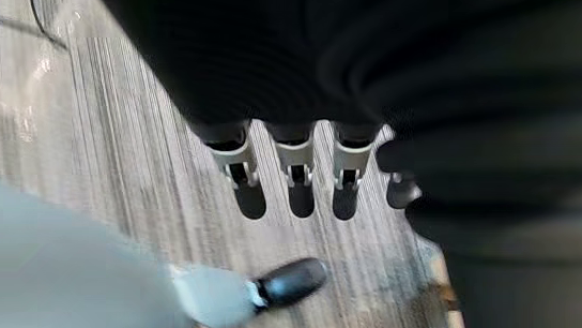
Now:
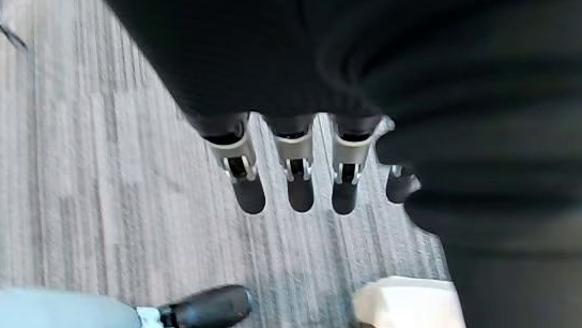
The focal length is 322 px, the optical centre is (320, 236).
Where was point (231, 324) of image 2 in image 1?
[309, 293]
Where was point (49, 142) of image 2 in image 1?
[124, 136]
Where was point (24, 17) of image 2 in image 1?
[82, 18]
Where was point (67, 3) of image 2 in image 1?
hidden
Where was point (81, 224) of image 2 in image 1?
[163, 211]
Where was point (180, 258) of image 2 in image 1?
[255, 237]
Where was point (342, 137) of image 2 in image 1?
on the gripper
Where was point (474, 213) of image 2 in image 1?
on the gripper
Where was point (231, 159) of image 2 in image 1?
on the gripper
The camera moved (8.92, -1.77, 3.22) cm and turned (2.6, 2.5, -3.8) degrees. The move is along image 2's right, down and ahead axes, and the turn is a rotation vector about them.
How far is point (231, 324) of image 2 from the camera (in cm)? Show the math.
In image 1: (309, 293)
Lens distortion: small
Without the rotation = (309, 293) rotated by (-2.6, -2.5, 3.8) degrees = (290, 307)
Parallax in x = 290 − 231 = 59 px
Pixels from centre = 290 − 320 = -30 px
Depth = (focal length × move right − pixels from centre × move ahead) ÷ parallax = (322 × 8.92 − (-30) × 3.22) ÷ 59 = (2872.24 − (-96.6)) ÷ 59 = 2968.84 ÷ 59 = 50.3 cm
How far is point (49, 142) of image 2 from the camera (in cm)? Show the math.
In image 1: (124, 136)
Lens distortion: small
Without the rotation = (124, 136) rotated by (-2.6, -2.5, 3.8) degrees = (114, 136)
Parallax in x = 114 − 49 = 65 px
Pixels from centre = 114 − 320 = -206 px
Depth = (focal length × move right − pixels from centre × move ahead) ÷ parallax = (322 × 8.92 − (-206) × 3.22) ÷ 65 = (2872.24 − (-663.32)) ÷ 65 = 3535.56 ÷ 65 = 54.4 cm
